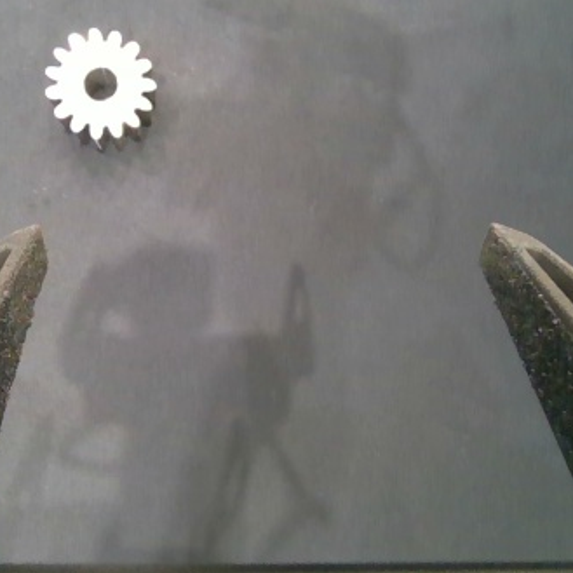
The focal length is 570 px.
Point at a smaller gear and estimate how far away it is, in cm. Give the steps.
Position in the image: (101, 91)
Opposite edges: (66, 49), (142, 126)
Size in the image = √((142 − 66)² + (126 − 49)²) = 108 px
Actual size ≈ 4.8 cm
Depth = focal length × actual size ÷ size in the image = 570 × 4.8 ÷ 108 = 25.3 cm
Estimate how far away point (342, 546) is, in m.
0.307
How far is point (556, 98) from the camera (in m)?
0.306
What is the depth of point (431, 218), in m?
0.303
